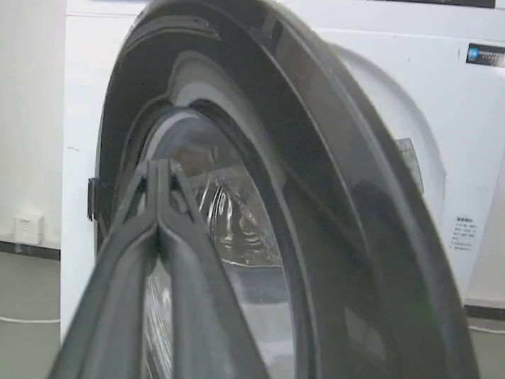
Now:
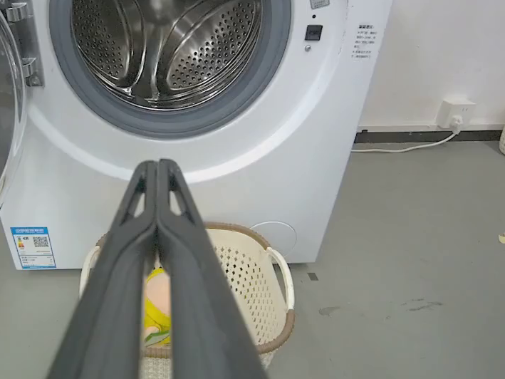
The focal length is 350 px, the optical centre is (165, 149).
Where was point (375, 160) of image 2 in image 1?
[473, 341]
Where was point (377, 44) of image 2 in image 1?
[477, 238]
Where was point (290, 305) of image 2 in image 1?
out of view
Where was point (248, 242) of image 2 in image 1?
out of view
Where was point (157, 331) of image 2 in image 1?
out of view
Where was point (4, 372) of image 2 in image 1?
out of view
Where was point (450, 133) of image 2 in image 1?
out of view
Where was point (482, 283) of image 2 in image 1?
out of view
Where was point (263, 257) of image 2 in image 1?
out of view
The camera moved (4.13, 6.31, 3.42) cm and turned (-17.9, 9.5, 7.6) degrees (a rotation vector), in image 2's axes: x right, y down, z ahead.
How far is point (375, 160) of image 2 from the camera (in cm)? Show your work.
Match in image 1: (473, 341)
Lens distortion: too large to triangulate
Estimated depth ≈ 111.2 cm
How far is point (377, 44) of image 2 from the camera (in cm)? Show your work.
Match in image 1: (477, 238)
Lens distortion: too large to triangulate
Estimated depth ≈ 48.7 cm
